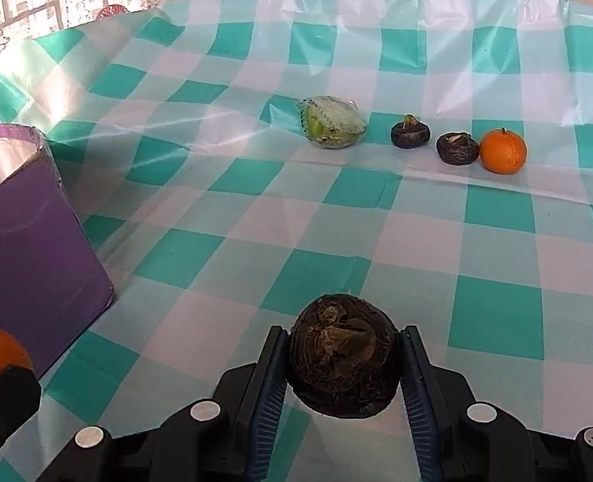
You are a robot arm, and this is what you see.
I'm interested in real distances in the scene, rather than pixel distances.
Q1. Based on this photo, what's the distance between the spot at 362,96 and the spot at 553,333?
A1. 33.4 cm

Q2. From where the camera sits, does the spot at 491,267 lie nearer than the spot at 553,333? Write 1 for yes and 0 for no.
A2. 0

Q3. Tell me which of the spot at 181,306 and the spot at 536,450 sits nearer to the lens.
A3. the spot at 536,450

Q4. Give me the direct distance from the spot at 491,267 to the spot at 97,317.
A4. 27.3 cm

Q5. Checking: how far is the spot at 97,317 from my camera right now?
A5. 25.0 cm

